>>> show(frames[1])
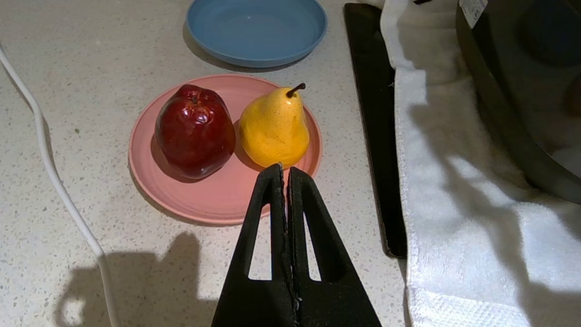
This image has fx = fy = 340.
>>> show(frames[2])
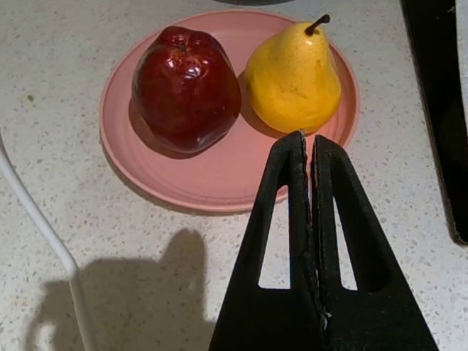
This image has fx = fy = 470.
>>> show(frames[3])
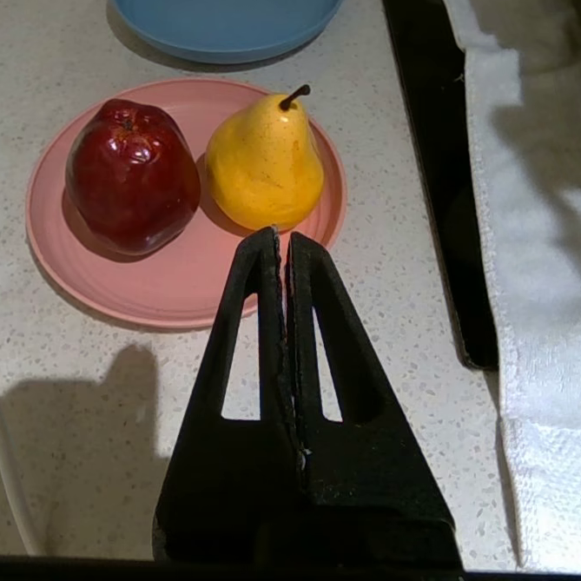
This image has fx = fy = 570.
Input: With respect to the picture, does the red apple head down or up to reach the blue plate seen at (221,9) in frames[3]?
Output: up
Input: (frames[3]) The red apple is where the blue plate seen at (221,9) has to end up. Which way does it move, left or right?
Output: left
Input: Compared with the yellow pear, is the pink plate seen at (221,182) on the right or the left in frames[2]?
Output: left
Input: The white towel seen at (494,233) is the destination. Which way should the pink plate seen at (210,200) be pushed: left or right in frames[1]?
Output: right
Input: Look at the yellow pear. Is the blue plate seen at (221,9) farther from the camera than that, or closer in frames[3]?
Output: farther
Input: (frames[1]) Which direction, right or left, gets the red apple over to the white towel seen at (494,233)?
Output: right
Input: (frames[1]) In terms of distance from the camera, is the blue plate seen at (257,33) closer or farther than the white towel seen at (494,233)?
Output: farther
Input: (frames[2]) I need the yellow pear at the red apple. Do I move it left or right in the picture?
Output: left
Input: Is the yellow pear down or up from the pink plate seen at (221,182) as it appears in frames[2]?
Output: up
